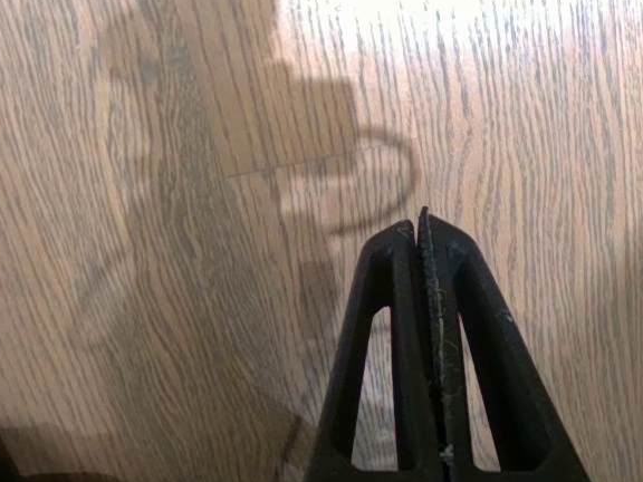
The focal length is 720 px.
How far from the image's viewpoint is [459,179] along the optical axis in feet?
1.515

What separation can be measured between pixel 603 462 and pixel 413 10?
13.98 inches

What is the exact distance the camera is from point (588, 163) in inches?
17.69

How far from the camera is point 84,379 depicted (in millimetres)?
519

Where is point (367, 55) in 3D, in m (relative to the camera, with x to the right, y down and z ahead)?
(0.027, -0.112, 0.436)

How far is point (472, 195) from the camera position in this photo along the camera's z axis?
46.5 centimetres

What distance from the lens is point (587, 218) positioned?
0.462 meters

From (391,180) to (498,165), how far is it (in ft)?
0.227

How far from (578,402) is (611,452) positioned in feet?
0.169

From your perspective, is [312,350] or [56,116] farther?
[312,350]

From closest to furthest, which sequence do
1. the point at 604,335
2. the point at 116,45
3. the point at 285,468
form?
the point at 116,45 < the point at 604,335 < the point at 285,468

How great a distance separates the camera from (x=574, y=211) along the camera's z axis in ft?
1.517

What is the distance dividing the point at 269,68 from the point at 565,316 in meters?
0.258

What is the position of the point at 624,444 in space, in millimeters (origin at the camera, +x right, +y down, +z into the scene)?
(224, 150, 516)

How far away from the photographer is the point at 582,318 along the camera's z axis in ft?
1.603

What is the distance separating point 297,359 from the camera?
50.9 cm

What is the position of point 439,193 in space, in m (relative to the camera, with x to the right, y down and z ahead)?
(0.075, -0.031, 0.464)

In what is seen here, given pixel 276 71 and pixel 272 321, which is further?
pixel 272 321

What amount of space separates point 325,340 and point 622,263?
0.207 meters

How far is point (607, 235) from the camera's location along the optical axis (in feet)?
1.518

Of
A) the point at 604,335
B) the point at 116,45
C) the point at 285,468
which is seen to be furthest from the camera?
the point at 285,468

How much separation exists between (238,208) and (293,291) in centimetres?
6.8

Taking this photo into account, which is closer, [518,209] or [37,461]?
[518,209]
